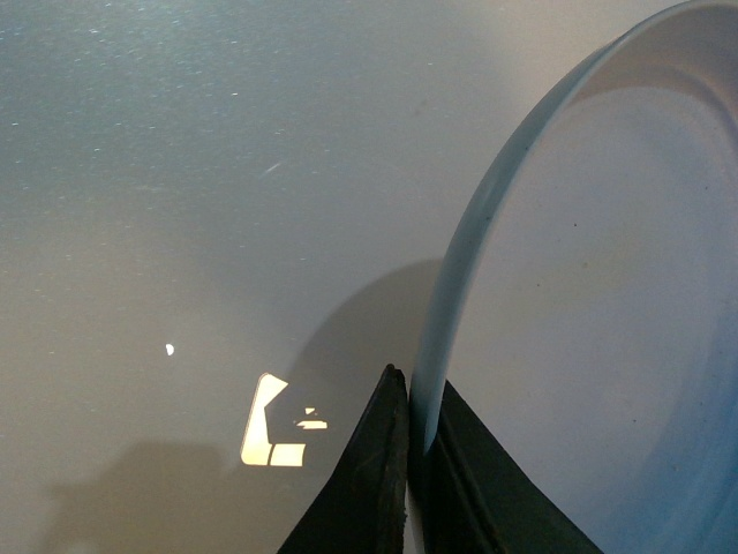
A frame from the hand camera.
Quick one: depth of the surface at 114,443 (m)? Return JSON.
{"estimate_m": 0.189}
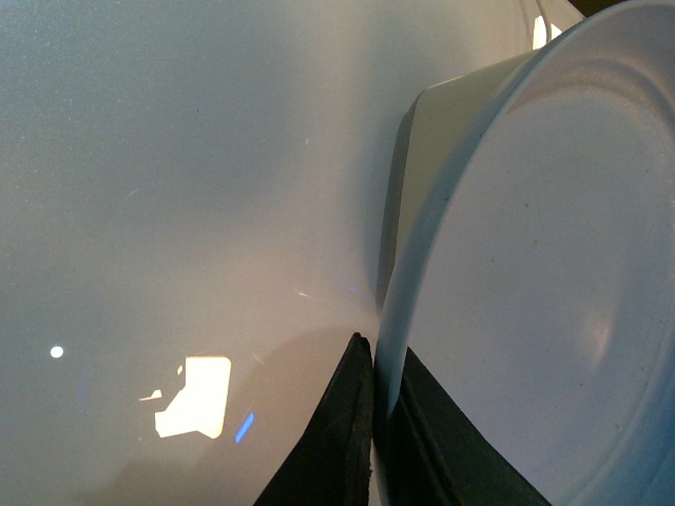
Quick one: depth of the surface at 445,484 (m)? Return JSON.
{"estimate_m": 0.061}
